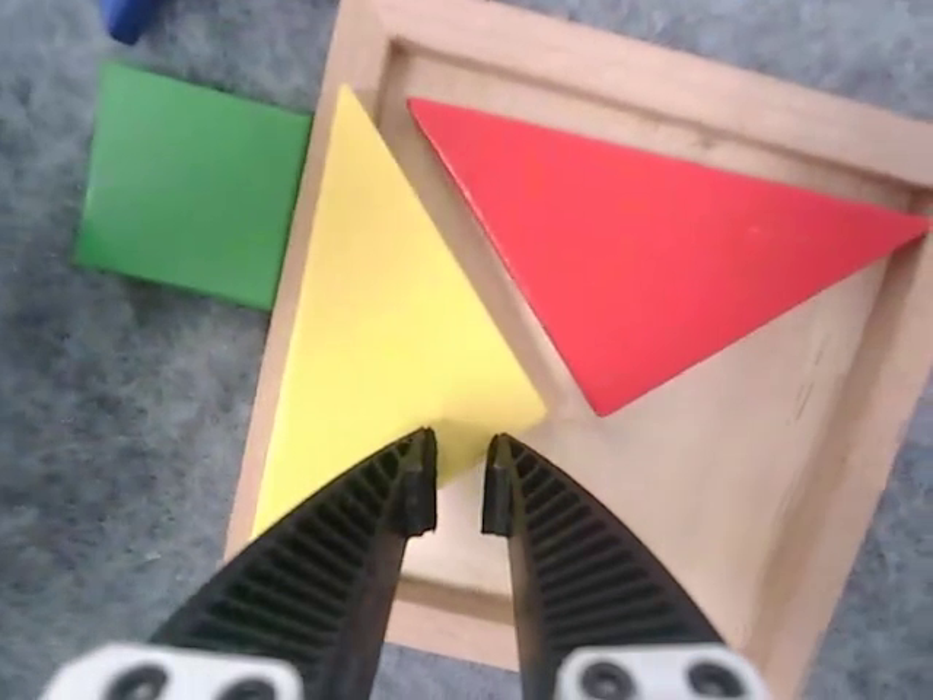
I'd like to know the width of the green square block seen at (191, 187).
3.5 cm
